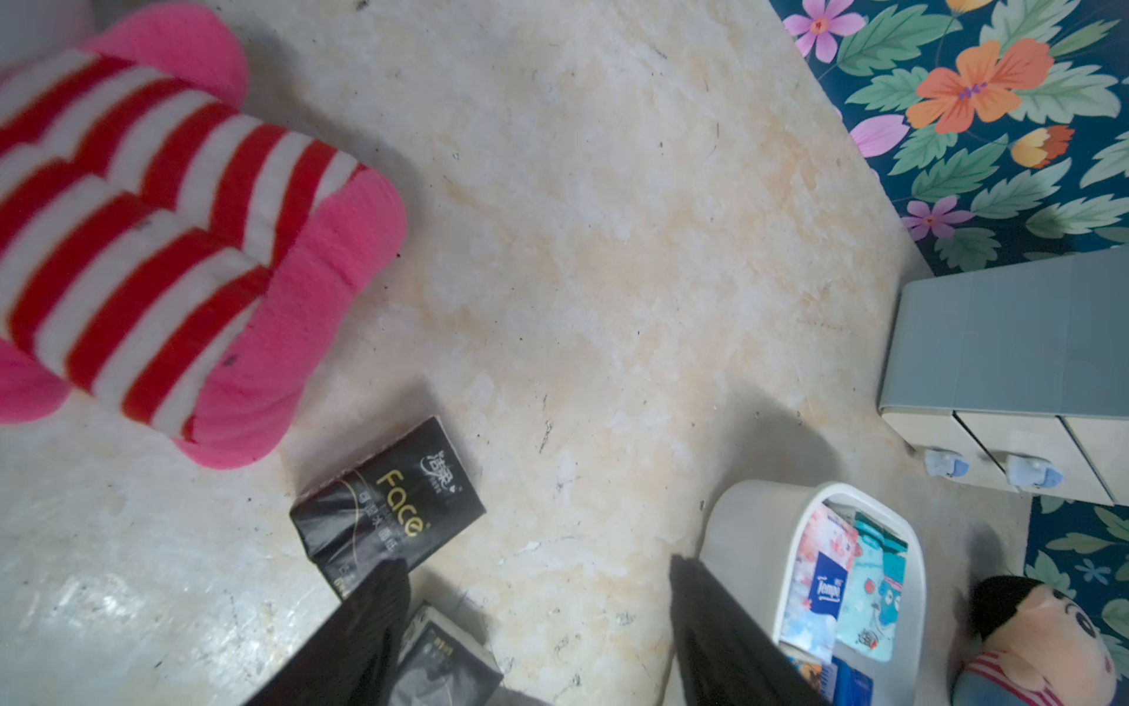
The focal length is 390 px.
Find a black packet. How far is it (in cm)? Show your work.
Pixel: (394, 508)
Endpoints: (358, 463), (418, 563)
Apparent size = √((418 - 358)² + (563 - 463)²) = 117 px
Real size ≈ 4.5 cm
Distance = focal length × real size / apparent size = 390 × 4.5 / 117 = 15.0 cm
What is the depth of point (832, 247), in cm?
35.9
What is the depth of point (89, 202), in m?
0.088
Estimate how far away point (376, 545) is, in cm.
15.4
